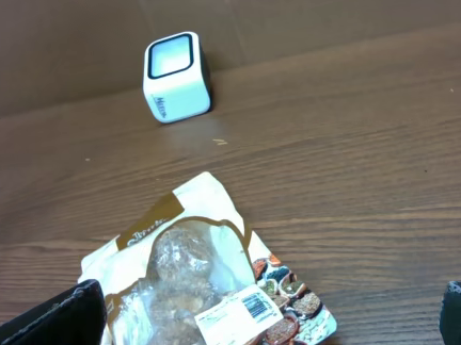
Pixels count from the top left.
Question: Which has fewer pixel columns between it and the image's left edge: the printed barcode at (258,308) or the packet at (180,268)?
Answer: the packet

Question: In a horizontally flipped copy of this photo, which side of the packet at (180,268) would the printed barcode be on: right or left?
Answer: left

